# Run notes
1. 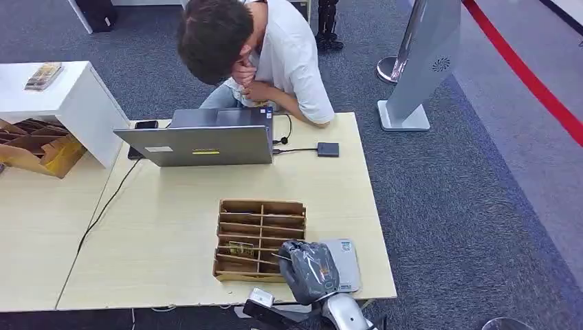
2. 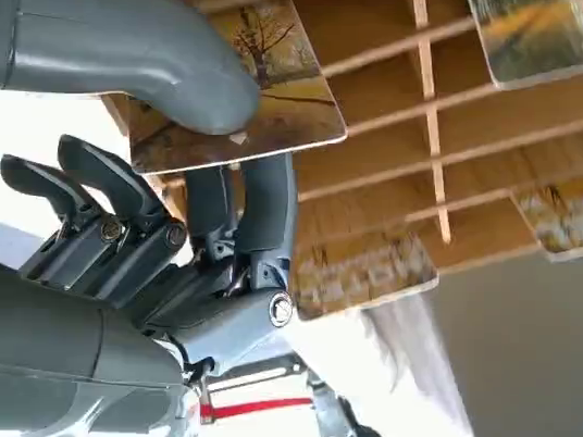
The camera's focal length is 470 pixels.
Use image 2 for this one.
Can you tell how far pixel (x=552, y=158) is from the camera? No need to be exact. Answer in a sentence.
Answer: In camera coordinates, pixel (x=552, y=158) has a depth of 19 centimetres.
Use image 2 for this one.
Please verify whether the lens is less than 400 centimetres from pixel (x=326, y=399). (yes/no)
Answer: yes
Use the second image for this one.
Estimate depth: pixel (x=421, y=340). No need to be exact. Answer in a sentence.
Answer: The distance from the camera to pixel (x=421, y=340) is 65 centimetres.
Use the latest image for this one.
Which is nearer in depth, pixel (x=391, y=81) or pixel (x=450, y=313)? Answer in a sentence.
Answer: Between pixel (x=391, y=81) and pixel (x=450, y=313), the one more in the foreground is pixel (x=391, y=81).
